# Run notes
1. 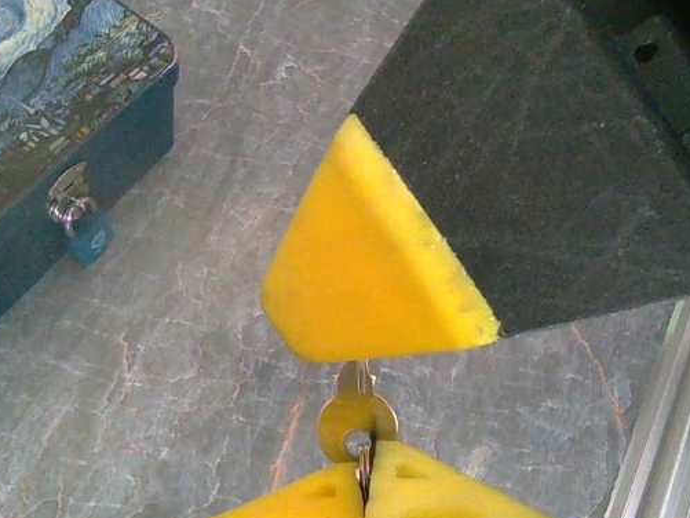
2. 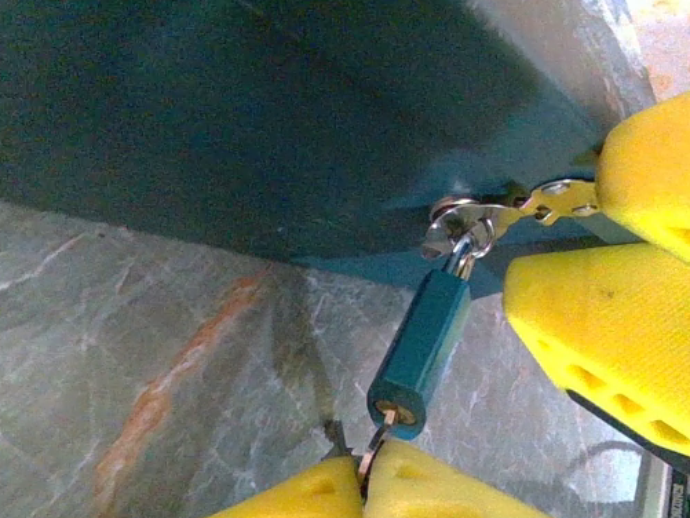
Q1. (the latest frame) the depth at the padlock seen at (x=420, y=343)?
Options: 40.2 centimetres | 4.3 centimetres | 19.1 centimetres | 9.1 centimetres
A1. 9.1 centimetres

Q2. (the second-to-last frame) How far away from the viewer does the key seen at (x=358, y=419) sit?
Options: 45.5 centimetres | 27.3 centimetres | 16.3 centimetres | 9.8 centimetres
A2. 9.8 centimetres

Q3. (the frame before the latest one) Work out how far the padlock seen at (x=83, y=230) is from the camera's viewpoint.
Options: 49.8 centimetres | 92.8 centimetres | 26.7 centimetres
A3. 26.7 centimetres

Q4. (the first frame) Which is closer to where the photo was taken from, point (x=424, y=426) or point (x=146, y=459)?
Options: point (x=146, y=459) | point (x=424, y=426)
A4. point (x=146, y=459)

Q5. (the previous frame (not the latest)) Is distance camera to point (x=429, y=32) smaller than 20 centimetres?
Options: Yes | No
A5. Yes

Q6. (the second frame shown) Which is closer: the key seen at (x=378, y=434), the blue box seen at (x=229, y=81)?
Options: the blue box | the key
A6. the blue box

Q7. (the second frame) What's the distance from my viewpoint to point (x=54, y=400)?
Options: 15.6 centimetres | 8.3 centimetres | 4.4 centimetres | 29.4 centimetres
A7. 8.3 centimetres

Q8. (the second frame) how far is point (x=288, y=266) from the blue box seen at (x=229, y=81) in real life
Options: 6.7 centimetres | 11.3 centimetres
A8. 6.7 centimetres

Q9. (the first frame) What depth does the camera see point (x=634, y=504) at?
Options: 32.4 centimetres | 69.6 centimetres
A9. 32.4 centimetres

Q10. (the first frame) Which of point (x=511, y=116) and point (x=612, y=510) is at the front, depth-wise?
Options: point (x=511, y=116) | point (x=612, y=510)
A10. point (x=511, y=116)

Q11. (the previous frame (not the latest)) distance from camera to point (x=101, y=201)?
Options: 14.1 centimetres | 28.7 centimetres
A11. 28.7 centimetres

